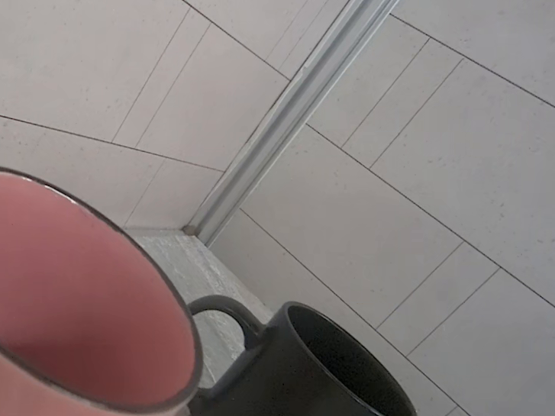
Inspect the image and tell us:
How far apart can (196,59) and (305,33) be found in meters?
0.176

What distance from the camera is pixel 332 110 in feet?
2.189

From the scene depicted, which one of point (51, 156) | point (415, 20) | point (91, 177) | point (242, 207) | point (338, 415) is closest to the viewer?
point (338, 415)

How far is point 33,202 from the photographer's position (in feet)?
0.488

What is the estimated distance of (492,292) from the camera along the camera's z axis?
0.617m

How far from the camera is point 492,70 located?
62.7cm

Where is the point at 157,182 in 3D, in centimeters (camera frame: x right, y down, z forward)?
(-12.8, -2.6, 55.0)

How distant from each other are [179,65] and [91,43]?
11.4cm

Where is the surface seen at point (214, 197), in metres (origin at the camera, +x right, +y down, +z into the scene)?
(-0.083, -0.012, 0.675)

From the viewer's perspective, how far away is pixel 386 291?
0.641 m

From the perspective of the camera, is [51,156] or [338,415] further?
[51,156]

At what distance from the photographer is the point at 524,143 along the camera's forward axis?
617mm

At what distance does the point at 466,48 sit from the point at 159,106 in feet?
1.087

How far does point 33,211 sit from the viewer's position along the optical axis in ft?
0.492

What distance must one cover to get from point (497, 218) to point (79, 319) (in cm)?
52.7

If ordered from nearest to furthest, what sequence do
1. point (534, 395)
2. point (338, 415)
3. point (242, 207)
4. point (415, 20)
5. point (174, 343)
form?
point (174, 343) < point (338, 415) < point (534, 395) < point (415, 20) < point (242, 207)

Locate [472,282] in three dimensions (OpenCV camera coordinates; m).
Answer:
(0.179, 0.072, 0.622)

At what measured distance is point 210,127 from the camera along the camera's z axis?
1.863ft

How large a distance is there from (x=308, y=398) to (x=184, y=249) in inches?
12.46

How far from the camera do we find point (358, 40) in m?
0.646

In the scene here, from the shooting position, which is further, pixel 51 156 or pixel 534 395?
pixel 534 395

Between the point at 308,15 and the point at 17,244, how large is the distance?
0.493 m

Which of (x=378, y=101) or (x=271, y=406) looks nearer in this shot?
(x=271, y=406)
